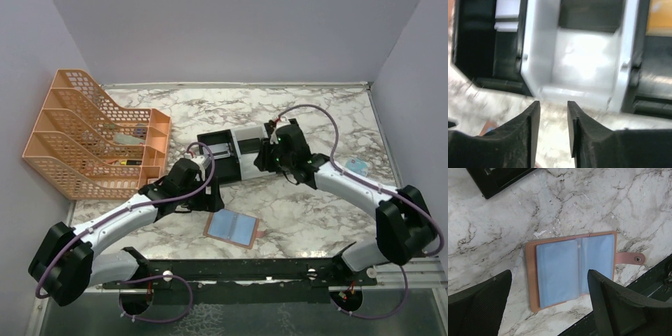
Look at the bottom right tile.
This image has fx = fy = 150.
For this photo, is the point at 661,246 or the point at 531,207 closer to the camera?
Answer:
The point at 531,207.
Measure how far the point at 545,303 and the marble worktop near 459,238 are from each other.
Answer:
13.8 cm.
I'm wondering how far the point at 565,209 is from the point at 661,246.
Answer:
25.8 cm.
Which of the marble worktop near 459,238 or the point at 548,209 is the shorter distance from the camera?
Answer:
The marble worktop near 459,238.
